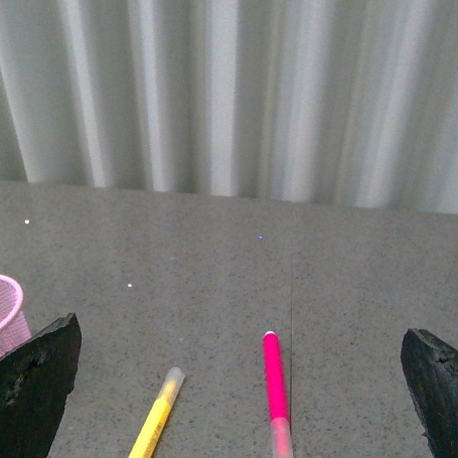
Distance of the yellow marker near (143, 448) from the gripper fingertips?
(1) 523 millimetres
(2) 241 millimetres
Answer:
(2)
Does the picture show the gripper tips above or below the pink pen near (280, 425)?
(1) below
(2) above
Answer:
(2)
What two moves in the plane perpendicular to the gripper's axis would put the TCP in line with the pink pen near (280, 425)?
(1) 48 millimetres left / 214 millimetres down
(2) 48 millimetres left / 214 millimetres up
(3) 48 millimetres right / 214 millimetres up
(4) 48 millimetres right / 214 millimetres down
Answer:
(4)
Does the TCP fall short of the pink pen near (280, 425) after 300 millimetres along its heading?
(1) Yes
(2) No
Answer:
(2)
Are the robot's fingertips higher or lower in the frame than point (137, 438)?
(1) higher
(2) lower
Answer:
(1)
